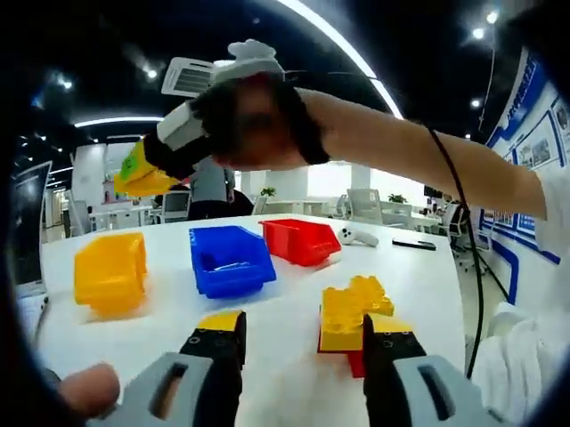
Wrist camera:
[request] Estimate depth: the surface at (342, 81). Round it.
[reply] 7 feet
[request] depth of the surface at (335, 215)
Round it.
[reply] 15 feet
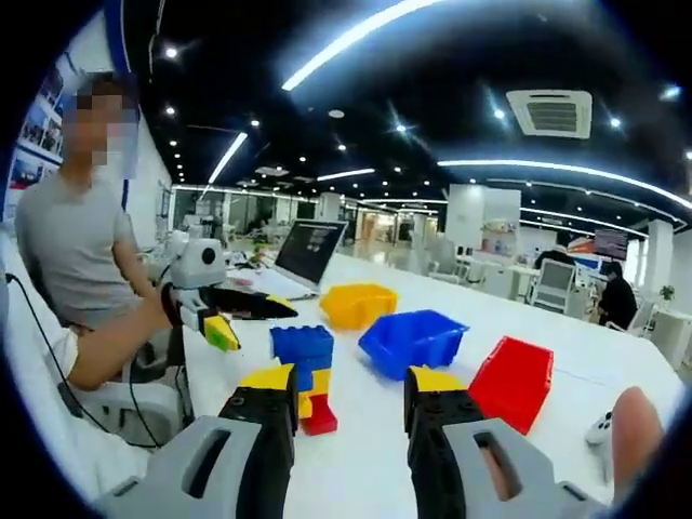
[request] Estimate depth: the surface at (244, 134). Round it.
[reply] 11 feet
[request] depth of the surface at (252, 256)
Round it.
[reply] 4 feet
